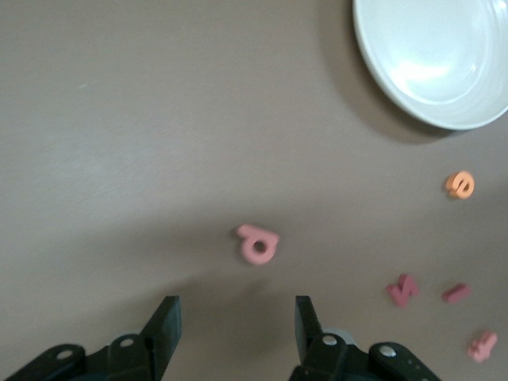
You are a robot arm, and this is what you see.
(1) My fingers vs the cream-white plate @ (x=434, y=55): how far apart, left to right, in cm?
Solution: Right by 17.8 cm
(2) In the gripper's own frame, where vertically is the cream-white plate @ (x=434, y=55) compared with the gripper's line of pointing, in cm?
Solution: Up by 18.1 cm
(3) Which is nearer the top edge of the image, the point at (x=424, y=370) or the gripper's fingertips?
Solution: The gripper's fingertips
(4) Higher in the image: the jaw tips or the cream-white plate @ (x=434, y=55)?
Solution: The cream-white plate @ (x=434, y=55)
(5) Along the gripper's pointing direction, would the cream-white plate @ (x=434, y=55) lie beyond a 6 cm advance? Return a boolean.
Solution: True
